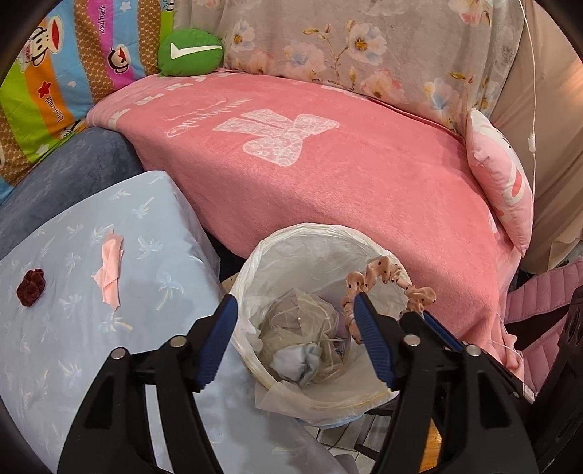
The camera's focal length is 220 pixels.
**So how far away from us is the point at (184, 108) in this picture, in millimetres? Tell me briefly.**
Estimated at 508mm.

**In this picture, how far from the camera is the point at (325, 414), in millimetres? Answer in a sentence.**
I'd say 172mm.

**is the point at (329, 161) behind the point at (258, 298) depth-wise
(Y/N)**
Y

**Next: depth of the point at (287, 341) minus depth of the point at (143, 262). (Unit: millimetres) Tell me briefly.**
Roughly 110mm farther from the camera.

